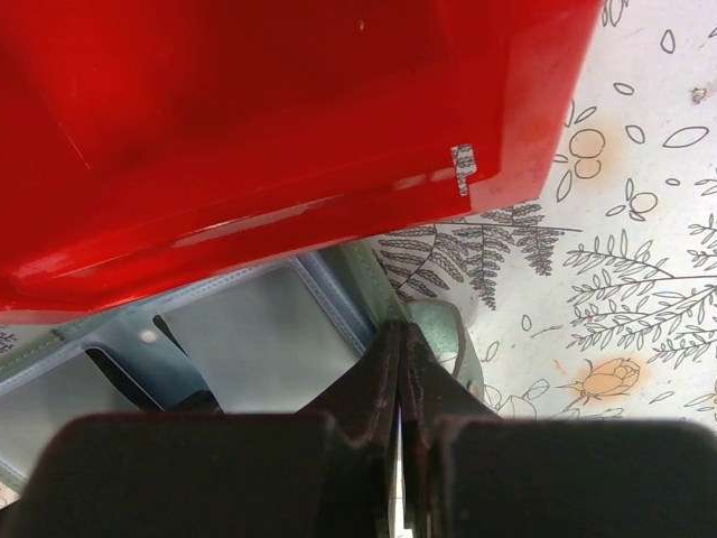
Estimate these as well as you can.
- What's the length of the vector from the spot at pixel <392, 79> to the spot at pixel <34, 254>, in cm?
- about 8.5cm
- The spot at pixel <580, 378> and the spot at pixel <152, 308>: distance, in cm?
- about 14.0cm
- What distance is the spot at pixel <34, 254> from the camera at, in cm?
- about 10.2cm
